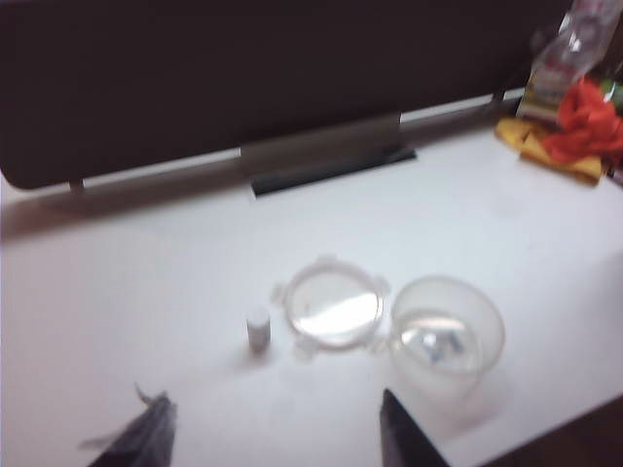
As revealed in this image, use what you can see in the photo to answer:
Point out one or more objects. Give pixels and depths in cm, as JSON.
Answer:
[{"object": "small white medicine bottle", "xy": [257, 330], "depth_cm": 61.2}, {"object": "round box", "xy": [447, 336], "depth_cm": 68.1}, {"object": "lid", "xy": [333, 312], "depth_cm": 70.1}]

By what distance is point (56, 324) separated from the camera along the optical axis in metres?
0.667

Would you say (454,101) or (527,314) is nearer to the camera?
(527,314)

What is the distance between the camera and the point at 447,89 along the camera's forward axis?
1037mm

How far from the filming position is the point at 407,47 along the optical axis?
0.895 meters

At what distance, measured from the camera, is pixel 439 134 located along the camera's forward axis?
3.418 ft

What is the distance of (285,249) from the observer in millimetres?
784

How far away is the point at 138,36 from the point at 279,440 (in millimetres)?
623

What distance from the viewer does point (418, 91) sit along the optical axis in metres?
1.000

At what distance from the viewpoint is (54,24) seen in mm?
628

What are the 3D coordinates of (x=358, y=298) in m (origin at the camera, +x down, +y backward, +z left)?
(0.104, -0.721, -0.063)

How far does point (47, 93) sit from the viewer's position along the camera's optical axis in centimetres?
69.1

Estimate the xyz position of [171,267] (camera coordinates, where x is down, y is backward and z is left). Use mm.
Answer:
(55, -748, 250)

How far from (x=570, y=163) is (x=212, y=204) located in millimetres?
761

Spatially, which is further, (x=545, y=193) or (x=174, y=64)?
(x=545, y=193)

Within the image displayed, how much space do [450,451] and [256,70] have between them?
680 mm

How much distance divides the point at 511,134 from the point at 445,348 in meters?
0.595

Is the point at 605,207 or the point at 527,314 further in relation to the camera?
the point at 605,207
